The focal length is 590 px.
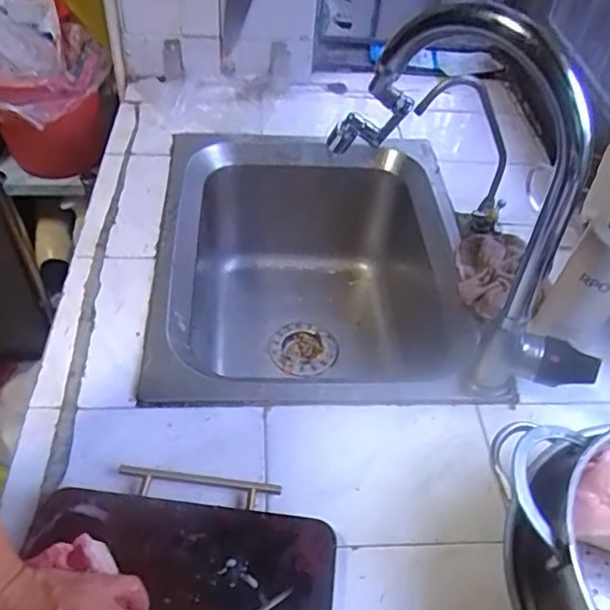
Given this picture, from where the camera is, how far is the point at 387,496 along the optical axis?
0.541 meters

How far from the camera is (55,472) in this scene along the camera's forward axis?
54.1 centimetres

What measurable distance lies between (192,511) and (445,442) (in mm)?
254

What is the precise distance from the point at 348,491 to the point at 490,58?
2.725 feet

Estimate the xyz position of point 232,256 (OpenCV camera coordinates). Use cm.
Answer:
(-12.0, -7.9, 99.0)

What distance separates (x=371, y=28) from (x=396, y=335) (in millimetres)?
556

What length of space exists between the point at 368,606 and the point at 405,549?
0.199ft

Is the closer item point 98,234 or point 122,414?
point 122,414

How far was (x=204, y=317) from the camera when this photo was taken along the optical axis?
93.3cm

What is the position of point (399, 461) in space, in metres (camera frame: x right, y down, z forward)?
(0.091, 0.151, 0.564)

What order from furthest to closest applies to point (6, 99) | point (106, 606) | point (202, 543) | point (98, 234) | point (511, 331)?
point (6, 99) > point (98, 234) > point (511, 331) > point (202, 543) > point (106, 606)

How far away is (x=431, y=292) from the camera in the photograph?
94.8cm

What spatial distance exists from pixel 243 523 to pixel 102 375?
0.231m

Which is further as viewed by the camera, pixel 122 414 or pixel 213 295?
pixel 213 295

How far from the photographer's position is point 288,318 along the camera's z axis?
3.146 ft

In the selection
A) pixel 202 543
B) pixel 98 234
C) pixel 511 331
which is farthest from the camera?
pixel 98 234

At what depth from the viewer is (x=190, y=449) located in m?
0.567

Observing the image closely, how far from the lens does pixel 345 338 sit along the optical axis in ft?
3.058

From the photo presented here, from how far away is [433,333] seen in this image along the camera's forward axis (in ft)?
2.948

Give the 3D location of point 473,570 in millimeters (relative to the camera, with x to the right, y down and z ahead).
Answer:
(147, 232, 504)

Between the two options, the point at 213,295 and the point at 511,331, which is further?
the point at 213,295

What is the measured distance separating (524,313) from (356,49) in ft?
2.442

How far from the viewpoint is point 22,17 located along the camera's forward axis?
1006 mm
